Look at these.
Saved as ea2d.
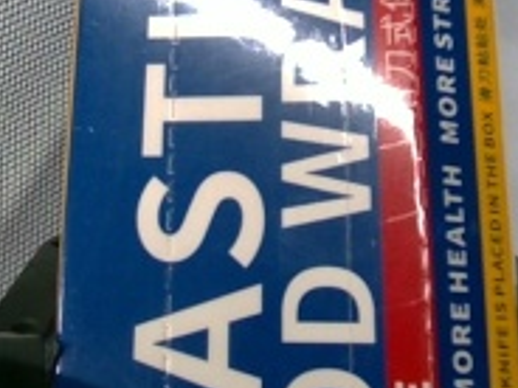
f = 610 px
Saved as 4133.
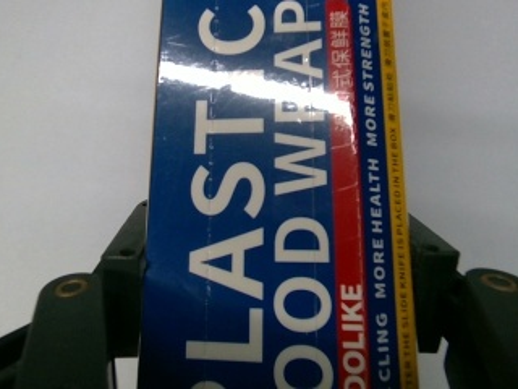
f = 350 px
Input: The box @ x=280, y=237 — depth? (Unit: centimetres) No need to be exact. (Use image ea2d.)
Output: 7 cm, roughly.
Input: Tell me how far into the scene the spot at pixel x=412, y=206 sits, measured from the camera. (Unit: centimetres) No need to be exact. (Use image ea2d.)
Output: 7 cm.
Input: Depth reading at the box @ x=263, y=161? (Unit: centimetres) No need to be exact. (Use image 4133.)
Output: It's roughly 7 cm from the lens.
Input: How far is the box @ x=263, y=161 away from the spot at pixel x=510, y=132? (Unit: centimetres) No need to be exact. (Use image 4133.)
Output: It's about 14 cm.
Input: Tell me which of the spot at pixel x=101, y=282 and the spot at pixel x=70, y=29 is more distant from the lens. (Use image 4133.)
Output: The spot at pixel x=70, y=29 is farther.
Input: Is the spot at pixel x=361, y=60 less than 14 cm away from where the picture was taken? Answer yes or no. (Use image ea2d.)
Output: yes
